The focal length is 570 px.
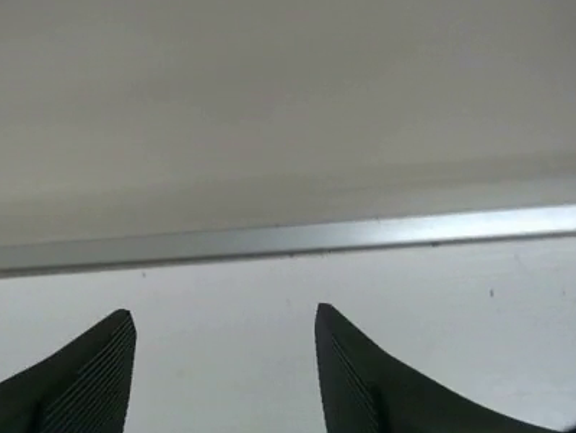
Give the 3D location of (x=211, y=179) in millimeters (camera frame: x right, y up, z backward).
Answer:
(-55, 26, -407)

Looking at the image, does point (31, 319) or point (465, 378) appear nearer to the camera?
point (465, 378)

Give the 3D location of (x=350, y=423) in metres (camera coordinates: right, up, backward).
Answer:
(0.011, -0.037, -0.100)

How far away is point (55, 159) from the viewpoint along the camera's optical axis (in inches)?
15.94

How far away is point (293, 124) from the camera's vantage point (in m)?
0.376

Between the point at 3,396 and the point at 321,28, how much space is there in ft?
0.954

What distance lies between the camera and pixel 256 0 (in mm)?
325

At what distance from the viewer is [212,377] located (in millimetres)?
390

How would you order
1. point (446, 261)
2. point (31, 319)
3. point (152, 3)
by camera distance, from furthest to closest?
point (31, 319)
point (446, 261)
point (152, 3)

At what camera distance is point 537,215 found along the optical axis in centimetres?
40.2

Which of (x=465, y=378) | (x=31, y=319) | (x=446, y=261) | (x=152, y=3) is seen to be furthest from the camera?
(x=31, y=319)

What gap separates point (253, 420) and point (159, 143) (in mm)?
199

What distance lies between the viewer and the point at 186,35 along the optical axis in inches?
13.37

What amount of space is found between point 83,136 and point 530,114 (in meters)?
0.293

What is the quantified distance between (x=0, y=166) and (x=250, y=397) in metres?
0.251

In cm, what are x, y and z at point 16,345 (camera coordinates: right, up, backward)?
(-21.4, -10.2, -42.6)

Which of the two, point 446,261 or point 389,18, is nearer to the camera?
point 389,18

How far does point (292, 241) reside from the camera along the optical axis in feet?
1.387

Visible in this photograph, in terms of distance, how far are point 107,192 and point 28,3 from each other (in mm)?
143

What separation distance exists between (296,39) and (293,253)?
155 mm

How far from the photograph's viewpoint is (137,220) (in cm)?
43.5

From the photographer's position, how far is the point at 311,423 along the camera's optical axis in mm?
366

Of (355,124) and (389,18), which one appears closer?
(389,18)
